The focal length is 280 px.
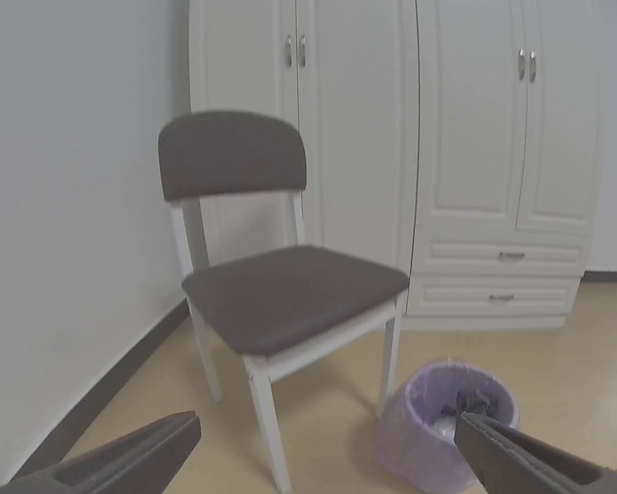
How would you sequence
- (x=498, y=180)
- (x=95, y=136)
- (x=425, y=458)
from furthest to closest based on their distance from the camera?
(x=498, y=180) > (x=95, y=136) > (x=425, y=458)

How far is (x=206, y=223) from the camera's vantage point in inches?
42.27

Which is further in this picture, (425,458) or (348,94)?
(348,94)

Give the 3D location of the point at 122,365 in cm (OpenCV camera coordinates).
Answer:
(-65.7, 39.6, 83.2)

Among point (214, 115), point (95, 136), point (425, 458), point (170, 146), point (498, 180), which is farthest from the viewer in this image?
point (498, 180)

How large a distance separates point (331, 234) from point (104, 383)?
935mm

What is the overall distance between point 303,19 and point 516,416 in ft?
4.038

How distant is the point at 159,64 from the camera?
1032 mm

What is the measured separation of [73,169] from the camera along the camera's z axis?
0.690 m

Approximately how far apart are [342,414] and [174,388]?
0.562 metres

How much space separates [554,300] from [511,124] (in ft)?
2.488

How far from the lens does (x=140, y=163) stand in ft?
3.239

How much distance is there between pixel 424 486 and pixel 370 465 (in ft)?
0.521

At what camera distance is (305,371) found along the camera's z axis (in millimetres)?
911

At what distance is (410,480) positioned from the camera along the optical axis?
432 millimetres

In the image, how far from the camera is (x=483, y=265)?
0.965 metres

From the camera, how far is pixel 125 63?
840mm

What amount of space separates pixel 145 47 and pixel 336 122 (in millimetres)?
836

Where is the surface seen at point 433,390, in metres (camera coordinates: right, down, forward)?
(0.274, 0.311, 0.536)

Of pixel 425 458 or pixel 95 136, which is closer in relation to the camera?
pixel 425 458

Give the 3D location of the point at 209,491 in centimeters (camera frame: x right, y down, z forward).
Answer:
(-23.7, 55.0, 48.8)

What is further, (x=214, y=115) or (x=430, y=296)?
(x=430, y=296)

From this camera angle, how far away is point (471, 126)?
0.847 meters
